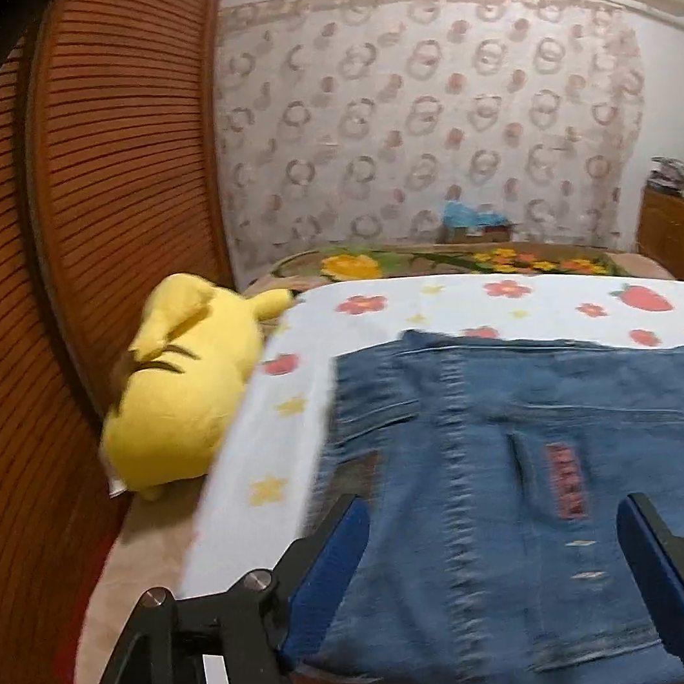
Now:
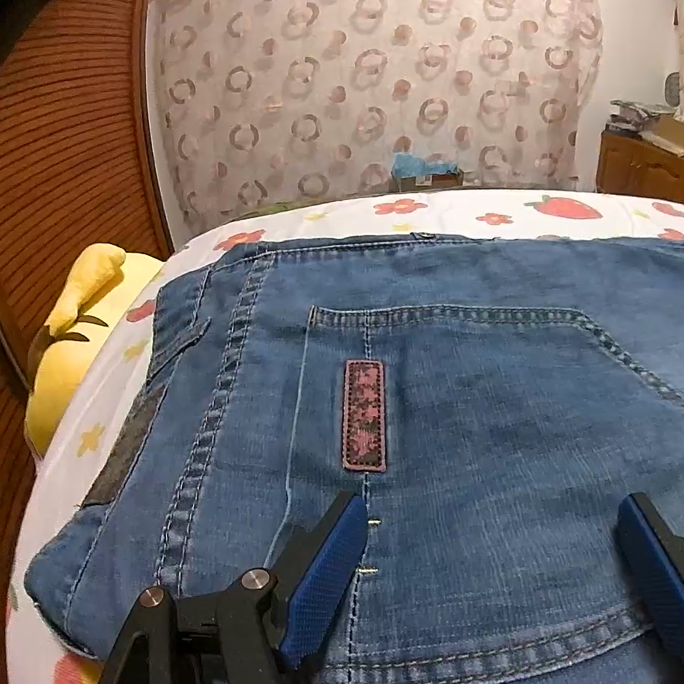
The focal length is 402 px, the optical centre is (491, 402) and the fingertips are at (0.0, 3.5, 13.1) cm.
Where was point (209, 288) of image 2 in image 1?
[399, 369]
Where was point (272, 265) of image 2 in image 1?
[462, 359]
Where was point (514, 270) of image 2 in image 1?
[639, 378]
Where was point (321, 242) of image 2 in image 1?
[494, 342]
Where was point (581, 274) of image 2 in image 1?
[680, 381]
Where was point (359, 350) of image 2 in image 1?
[548, 436]
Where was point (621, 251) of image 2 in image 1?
out of view
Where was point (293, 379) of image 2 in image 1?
[509, 455]
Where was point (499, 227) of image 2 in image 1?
[596, 319]
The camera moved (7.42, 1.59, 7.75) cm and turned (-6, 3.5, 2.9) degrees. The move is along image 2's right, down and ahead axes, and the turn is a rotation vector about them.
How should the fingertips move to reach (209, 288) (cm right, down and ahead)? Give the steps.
Same point in image 1: (399, 369)
Lens distortion: too large to triangulate
Depth ≈ 16.8 cm
Right of the camera ≈ -15.0 cm
Down from the camera ≈ -6.0 cm
From the fingertips = (right, down, depth) − fingertips = (-15.0, -6.0, 16.8) − (0.0, 3.5, 13.1) = (-15.0, -9.5, 3.7) cm
Between the fingers? no
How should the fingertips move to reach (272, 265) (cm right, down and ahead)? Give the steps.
Same point in image 1: (462, 359)
Lens distortion: too large to triangulate
Depth ≈ 17.5 cm
Right of the camera ≈ -11.2 cm
Down from the camera ≈ -7.0 cm
From the fingertips = (right, down, depth) − fingertips = (-11.2, -7.0, 17.5) − (0.0, 3.5, 13.1) = (-11.2, -10.5, 4.4) cm
Between the fingers? no
